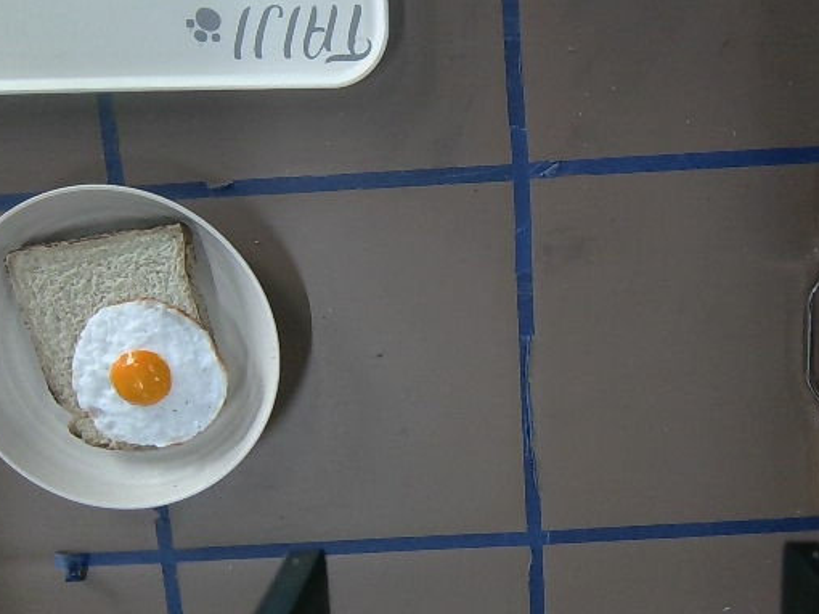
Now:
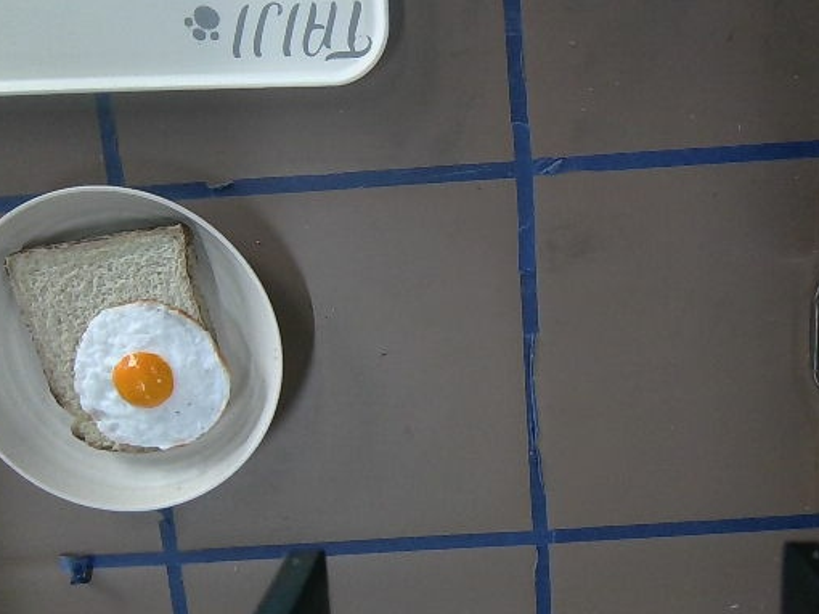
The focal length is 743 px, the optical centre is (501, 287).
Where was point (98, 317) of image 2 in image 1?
[97, 315]
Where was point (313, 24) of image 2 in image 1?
[314, 27]
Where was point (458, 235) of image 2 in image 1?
[455, 237]
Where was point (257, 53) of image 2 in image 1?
[258, 55]
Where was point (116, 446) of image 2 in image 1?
[113, 443]
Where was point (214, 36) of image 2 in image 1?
[215, 37]
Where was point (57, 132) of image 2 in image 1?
[58, 131]
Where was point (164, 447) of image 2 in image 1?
[161, 445]
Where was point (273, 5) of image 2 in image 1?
[274, 8]
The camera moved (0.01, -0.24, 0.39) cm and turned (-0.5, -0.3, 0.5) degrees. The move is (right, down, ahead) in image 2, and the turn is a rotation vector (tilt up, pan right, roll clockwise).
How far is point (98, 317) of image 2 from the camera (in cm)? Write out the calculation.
Same point in image 1: (97, 315)
Lens distortion: small
Corrected for the turn = (97, 315) rotated by (0.5, 0.3, -0.5) degrees = (102, 312)
Disparity in y = 312 - 317 = -5 px, too small to triangulate
Depth ≈ 43.5 cm
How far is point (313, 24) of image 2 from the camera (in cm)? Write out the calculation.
Same point in image 1: (314, 27)
Lens distortion: small
Corrected for the turn = (314, 27) rotated by (0.5, 0.3, -0.5) degrees = (315, 22)
Disparity in x = 315 - 313 = 2 px, too small to triangulate
Depth ≈ 42.8 cm
